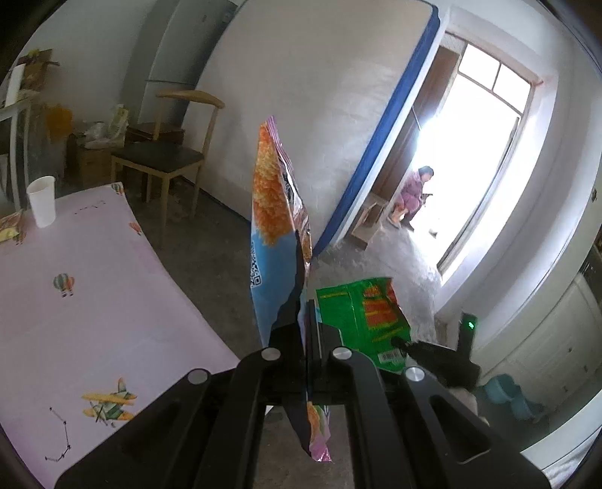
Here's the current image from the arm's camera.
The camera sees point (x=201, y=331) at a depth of 27cm.
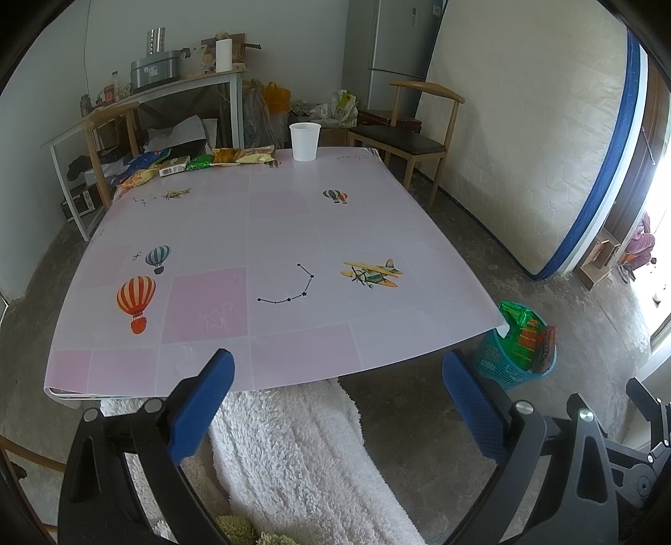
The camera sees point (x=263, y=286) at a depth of 27cm.
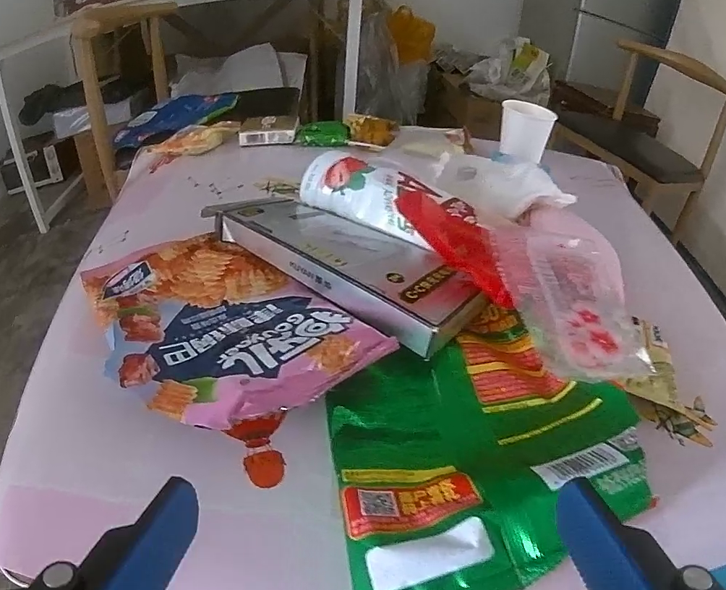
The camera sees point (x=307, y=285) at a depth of 30cm.
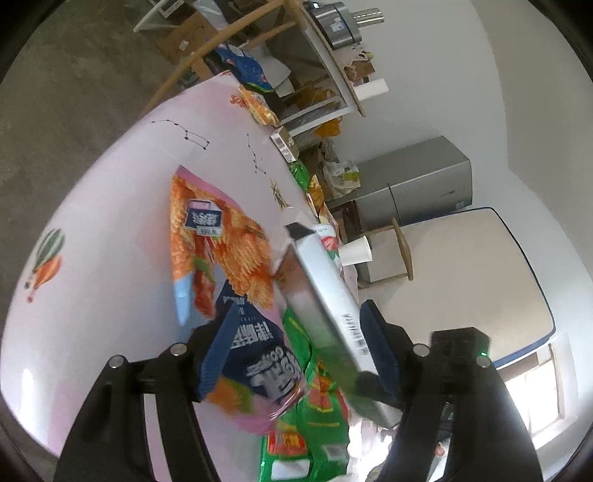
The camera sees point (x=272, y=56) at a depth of 109cm.
